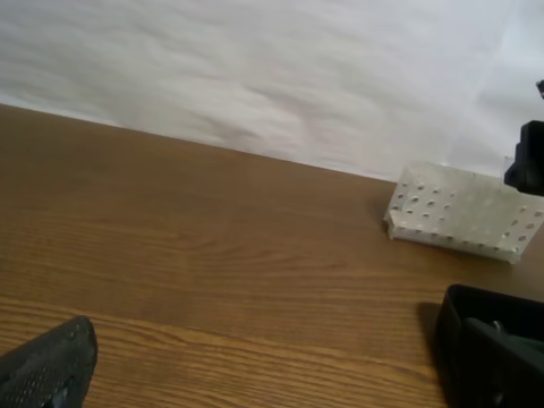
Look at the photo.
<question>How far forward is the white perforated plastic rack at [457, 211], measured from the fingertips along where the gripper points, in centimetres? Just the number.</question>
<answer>35.3</answer>
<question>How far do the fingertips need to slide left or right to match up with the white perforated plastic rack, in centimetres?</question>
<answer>right: 21.1</answer>
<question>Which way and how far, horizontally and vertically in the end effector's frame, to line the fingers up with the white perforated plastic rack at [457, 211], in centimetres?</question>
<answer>right: 21.1; down: 14.0</answer>
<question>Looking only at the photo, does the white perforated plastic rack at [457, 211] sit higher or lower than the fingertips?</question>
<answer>higher</answer>
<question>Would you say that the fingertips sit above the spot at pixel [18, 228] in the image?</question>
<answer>no</answer>
